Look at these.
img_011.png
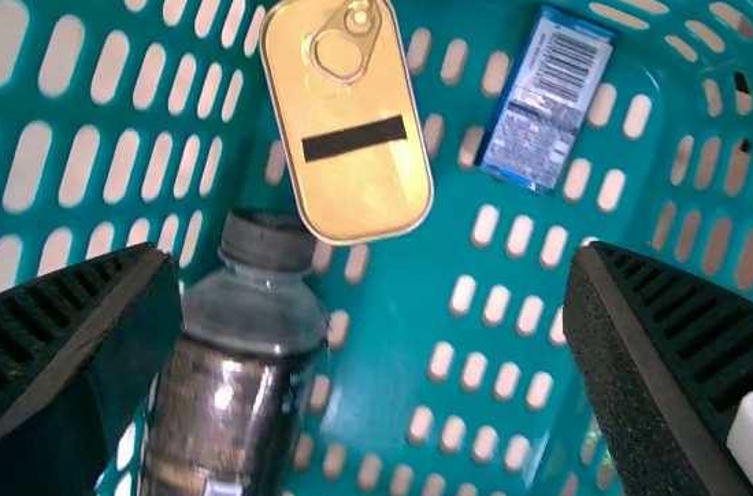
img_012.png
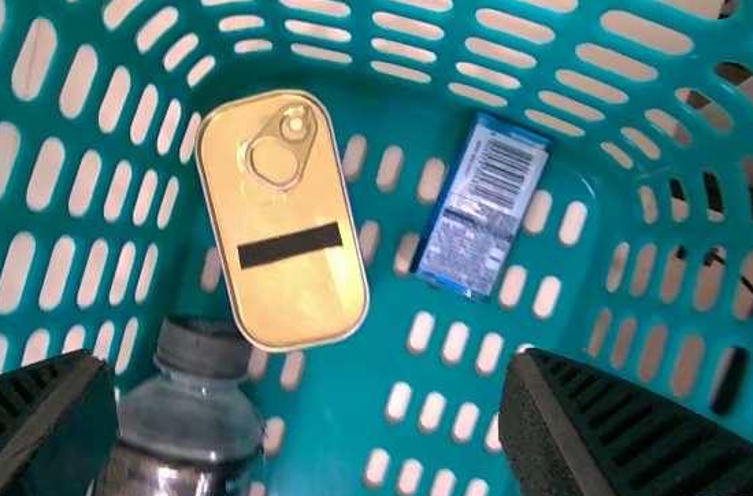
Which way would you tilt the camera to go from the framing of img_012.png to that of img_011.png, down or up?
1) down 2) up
1
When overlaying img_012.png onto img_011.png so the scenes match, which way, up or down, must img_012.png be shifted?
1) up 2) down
1
